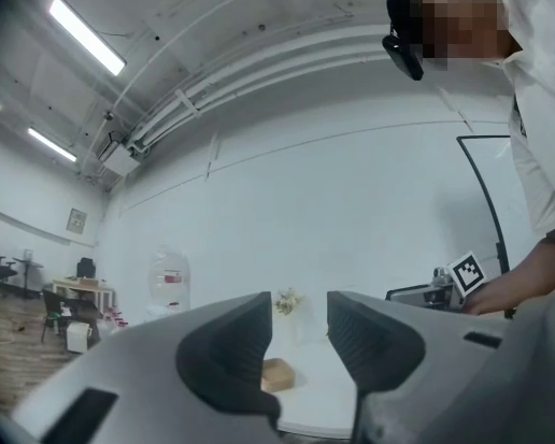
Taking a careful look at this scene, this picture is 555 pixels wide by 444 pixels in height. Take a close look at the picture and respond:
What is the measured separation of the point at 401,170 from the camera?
34.31 inches

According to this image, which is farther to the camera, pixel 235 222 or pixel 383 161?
pixel 235 222

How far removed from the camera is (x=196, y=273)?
4.358ft

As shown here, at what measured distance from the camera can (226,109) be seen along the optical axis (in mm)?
2071

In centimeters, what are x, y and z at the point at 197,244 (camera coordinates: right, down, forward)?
(-72.6, 20.7, 141.5)

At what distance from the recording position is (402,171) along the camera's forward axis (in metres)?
0.866

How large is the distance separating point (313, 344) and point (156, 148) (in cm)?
376.9

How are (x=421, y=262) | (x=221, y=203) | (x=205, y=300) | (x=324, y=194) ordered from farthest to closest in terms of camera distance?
(x=221, y=203) → (x=205, y=300) → (x=324, y=194) → (x=421, y=262)

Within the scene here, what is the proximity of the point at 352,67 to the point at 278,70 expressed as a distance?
114.4 cm

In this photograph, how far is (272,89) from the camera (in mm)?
1792

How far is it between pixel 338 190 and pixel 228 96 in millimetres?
1449

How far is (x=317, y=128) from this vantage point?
1.263 meters

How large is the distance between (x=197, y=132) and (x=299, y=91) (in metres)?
1.591

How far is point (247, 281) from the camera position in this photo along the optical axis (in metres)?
1.103

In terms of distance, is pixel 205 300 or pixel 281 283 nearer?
pixel 281 283

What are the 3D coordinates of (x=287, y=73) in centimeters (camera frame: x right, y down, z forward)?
(5.5, -132.8, 113.1)

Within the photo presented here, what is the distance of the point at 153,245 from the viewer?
5.758 feet
